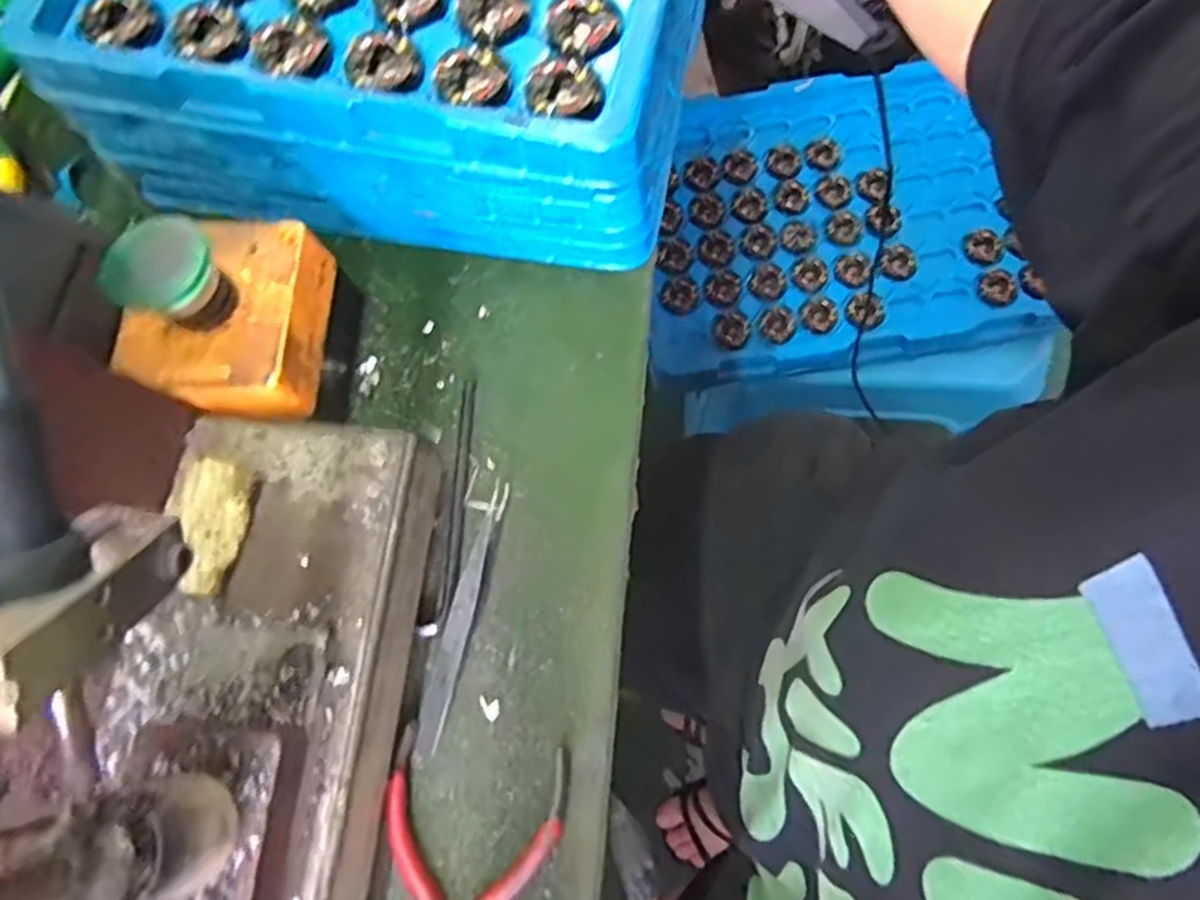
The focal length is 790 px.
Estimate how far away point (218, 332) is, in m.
0.302
